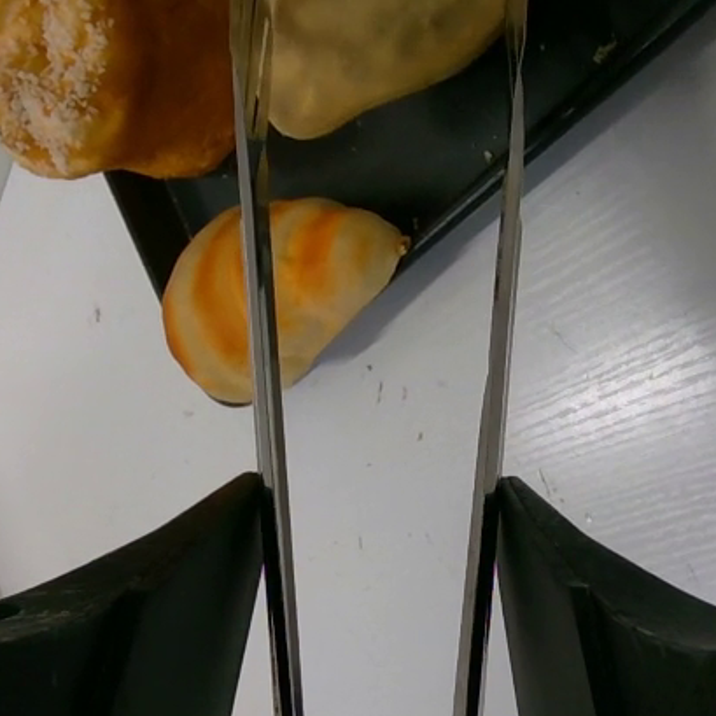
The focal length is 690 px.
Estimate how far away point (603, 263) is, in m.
0.21
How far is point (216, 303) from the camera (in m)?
0.26
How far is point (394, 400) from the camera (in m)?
0.29
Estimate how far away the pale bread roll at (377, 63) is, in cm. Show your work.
Actual size ≈ 5.9 cm
Edges: (272, 63), (468, 63)
Size in the image = 468 - 272 = 196 px
Depth = focal length · actual size / size in the image = 690 · 5.9 / 196 = 20.8 cm
